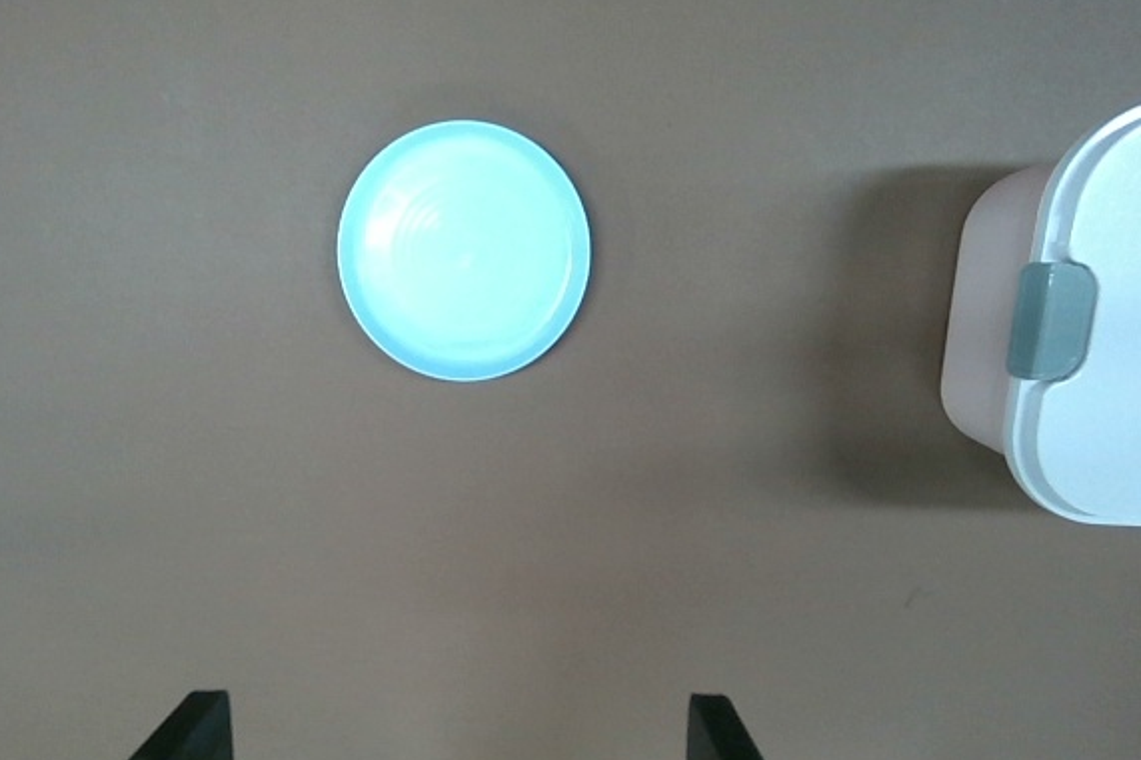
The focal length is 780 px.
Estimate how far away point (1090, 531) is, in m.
0.61
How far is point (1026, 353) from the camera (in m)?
0.44
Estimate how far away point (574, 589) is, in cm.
63.8
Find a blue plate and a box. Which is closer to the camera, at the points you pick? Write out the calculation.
Blue plate: at (464, 253), depth ~ 57.7 cm
Box: at (1062, 357), depth ~ 43.1 cm
Depths: 43.1 < 57.7
Closer: box
